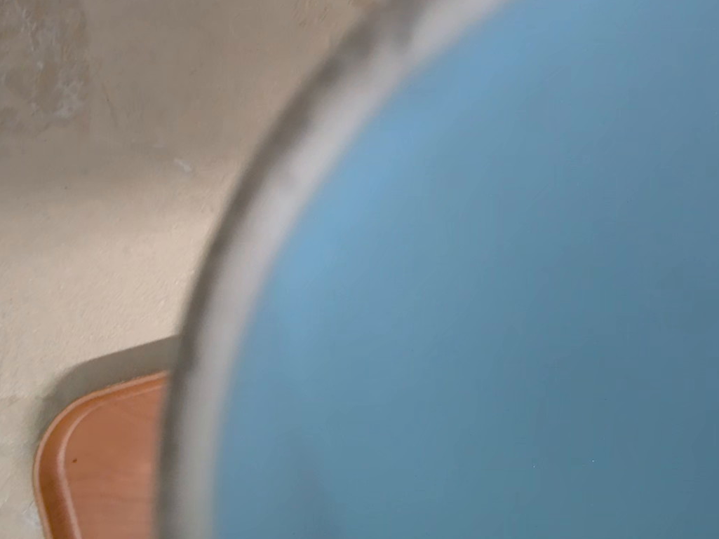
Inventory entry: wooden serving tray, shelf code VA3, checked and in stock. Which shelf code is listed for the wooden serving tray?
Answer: The listed shelf code is VA3.
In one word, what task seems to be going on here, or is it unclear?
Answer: Unclear
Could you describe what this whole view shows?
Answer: A smooth blue surface with a curved, greyish-white rim fills most of the view and looks very close to the camera. Behind it is a pale beige surface with some worn patches. Part of an orange-brown tray with a rounded corner shows at the lower left.
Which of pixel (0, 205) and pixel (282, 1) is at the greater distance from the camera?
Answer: Pixel (282, 1).
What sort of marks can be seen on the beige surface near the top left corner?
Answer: Worn, blotchy pale patches
